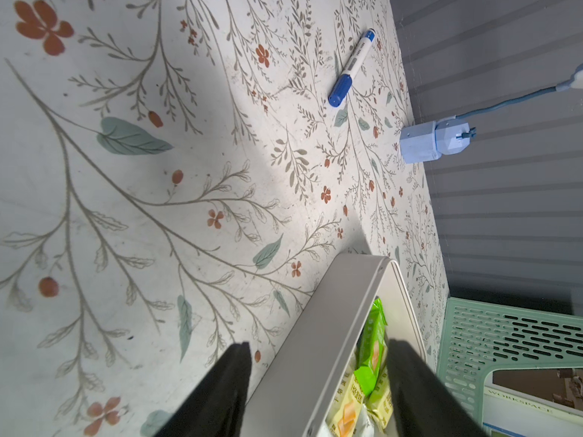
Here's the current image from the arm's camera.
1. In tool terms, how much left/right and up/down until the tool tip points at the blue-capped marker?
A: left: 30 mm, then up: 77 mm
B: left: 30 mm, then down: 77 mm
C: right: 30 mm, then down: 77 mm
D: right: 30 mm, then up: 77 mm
D
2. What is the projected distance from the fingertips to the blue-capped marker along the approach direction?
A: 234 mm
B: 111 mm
A
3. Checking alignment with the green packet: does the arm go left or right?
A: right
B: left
A
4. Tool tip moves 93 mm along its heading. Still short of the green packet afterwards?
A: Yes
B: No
A
